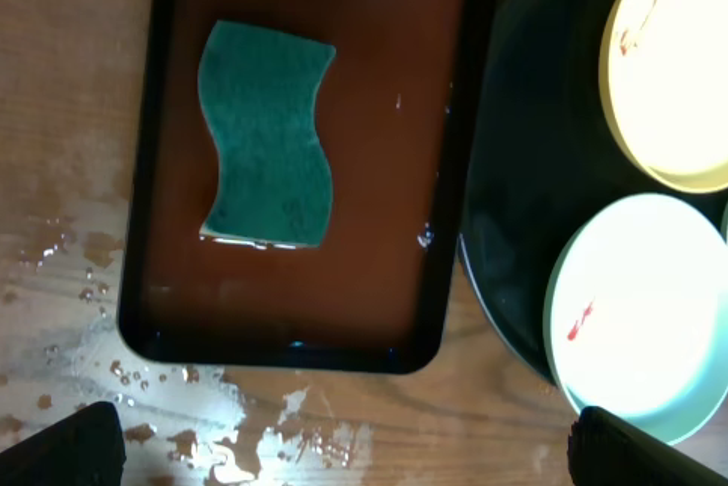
Using the gripper's own axes, the move from the fingertips to the yellow plate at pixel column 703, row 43 is 27 centimeters to the right, 6 centimeters up and 34 centimeters forward.
Depth-wise, along the approach, the green sponge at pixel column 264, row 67 lies in front of the fingers by 22 centimeters.
With the gripper as reference, the green sponge sits to the left.
To point right at the green sponge, the image-frame shift for the gripper is up.
